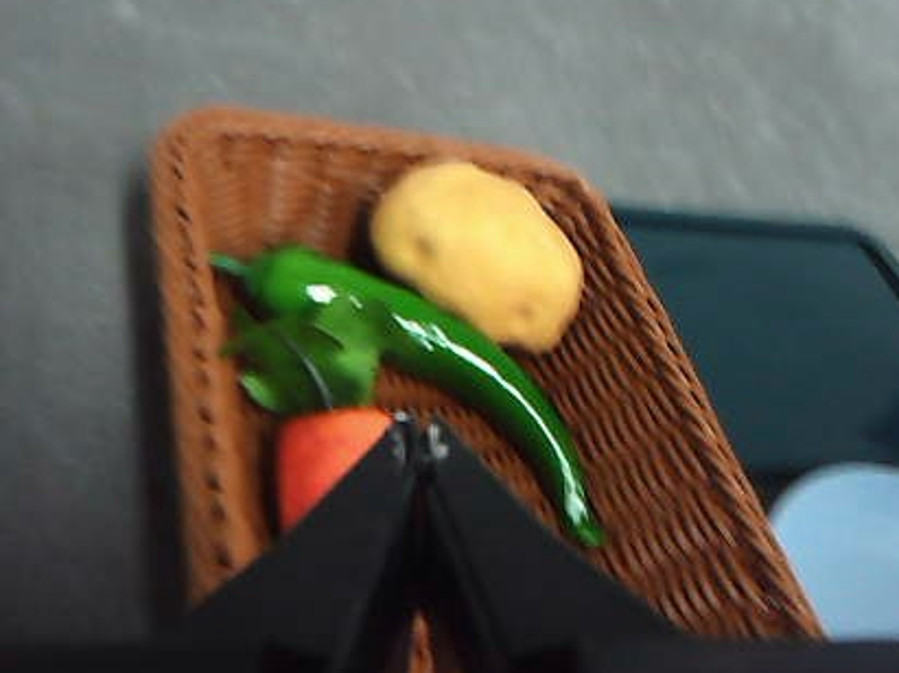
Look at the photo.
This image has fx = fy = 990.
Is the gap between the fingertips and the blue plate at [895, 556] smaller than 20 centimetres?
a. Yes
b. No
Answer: b. No
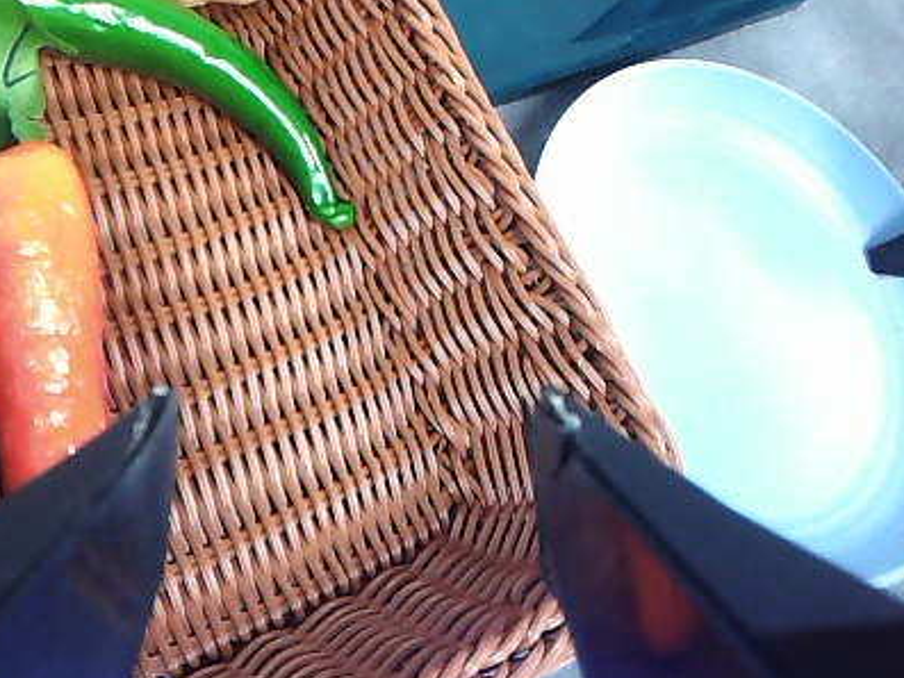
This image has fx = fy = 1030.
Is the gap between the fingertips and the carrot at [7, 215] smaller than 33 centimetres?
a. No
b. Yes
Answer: b. Yes
